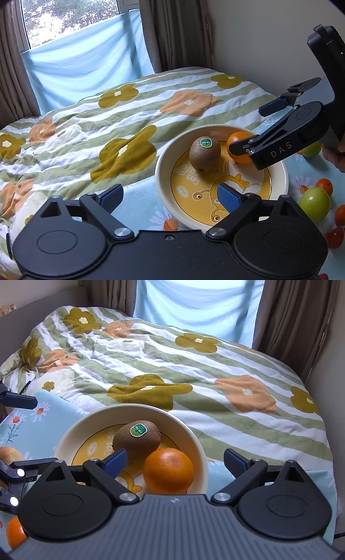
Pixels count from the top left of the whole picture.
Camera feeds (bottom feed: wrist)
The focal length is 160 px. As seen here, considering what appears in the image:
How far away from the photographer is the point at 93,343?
2.765ft

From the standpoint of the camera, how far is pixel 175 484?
0.497 ft

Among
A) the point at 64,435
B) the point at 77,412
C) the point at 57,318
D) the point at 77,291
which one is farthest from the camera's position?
the point at 77,291

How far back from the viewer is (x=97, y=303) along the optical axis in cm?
116.1

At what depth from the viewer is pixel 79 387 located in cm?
57.3

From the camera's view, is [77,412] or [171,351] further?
[171,351]

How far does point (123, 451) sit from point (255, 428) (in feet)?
1.648

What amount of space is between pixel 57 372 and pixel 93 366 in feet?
0.619

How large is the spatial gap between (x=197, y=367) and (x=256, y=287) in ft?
3.150

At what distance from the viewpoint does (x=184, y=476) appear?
0.156m

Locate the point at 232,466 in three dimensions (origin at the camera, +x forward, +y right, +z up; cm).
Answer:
(11.4, 4.6, -4.1)

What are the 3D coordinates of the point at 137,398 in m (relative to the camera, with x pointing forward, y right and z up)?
(0.530, -0.123, 0.049)

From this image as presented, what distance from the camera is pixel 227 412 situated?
546 millimetres

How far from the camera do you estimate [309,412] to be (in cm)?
56.8

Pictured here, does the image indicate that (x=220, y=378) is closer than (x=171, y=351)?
Yes

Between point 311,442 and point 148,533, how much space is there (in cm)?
66.3

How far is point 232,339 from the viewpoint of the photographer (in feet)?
4.082
